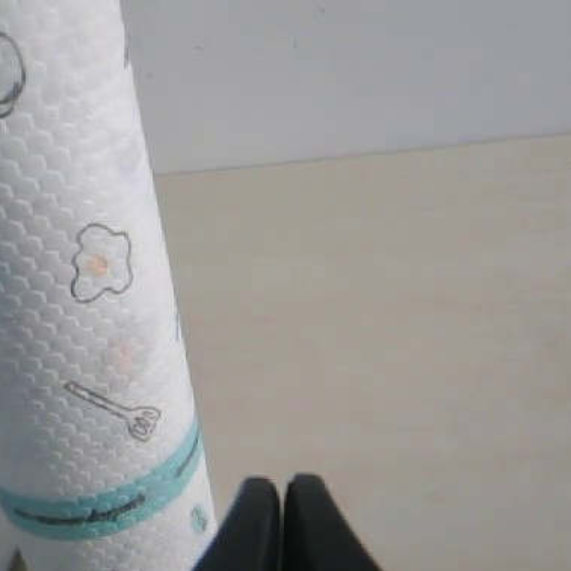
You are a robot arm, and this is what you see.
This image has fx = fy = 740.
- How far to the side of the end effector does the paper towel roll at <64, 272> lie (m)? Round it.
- 0.06 meters to the left, more or less.
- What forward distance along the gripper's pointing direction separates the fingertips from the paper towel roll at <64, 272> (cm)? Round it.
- Roughly 10 centimeters ahead of the tips.
